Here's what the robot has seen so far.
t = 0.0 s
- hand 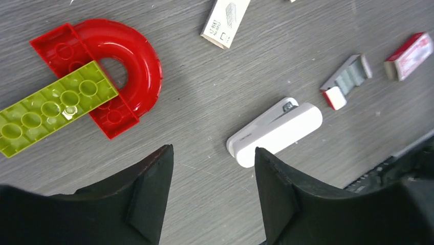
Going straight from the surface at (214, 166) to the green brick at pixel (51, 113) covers 17.2 cm.
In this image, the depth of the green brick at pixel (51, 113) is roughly 17.1 cm.
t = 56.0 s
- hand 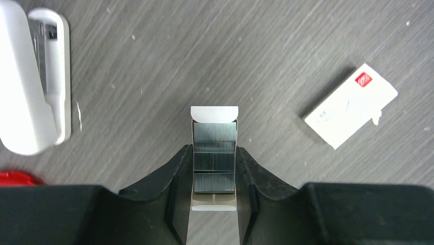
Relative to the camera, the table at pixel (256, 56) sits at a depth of 16.5 cm.
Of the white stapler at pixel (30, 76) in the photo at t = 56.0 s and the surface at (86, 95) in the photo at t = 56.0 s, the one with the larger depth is the surface at (86, 95) in the photo at t = 56.0 s.
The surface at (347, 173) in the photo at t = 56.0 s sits 17.8 cm from the camera.
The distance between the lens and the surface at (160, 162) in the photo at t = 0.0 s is 11.3 cm.
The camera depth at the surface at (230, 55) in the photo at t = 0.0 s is 24.1 cm.
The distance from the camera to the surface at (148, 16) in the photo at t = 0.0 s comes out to 20.4 cm.
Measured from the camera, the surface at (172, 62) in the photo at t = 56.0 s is 17.2 cm away.
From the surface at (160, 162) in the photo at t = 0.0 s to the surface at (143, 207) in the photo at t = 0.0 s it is 2.9 cm.
